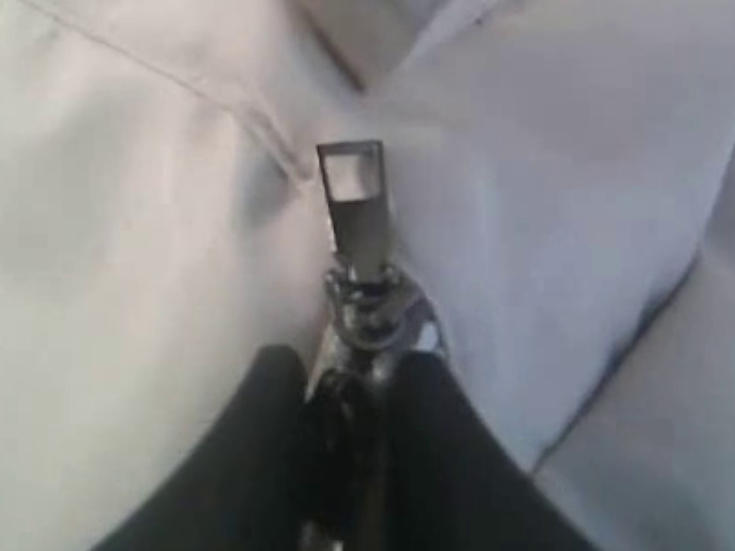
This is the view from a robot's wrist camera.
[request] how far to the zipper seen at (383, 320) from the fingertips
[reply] 1.4 centimeters
